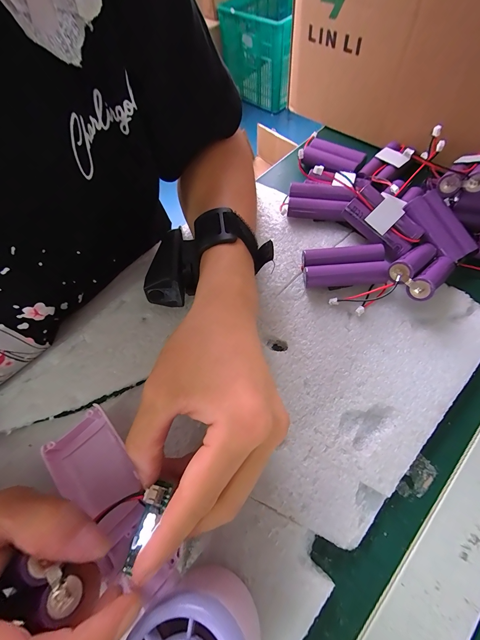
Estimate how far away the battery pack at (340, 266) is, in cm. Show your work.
Edge pixels: (302, 271), (390, 263)
Real size ≈ 7.6 cm
Size in pixels = √((390 − 302)² + (271 − 263)²) = 88 px
Focal length ≈ 270 px
Depth = focal length × real size ÷ size in pixels = 270 × 7.6 ÷ 88 = 23.3 cm
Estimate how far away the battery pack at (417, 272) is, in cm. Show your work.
Edge pixels: (445, 256), (409, 296)
Real size ≈ 4.4 cm
Size in pixels = √((445 − 409)² + (296 − 256)²) = 54 px
Depth = focal length × real size ÷ size in pixels = 270 × 4.4 ÷ 54 = 22.0 cm
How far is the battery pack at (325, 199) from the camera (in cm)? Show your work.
Edge pixels: (289, 191), (355, 198)
Real size ≈ 6.7 cm
Size in pixels = √((355 − 289)² + (198 − 191)²) = 66 px
Depth = focal length × real size ÷ size in pixels = 270 × 6.7 ÷ 66 = 27.4 cm
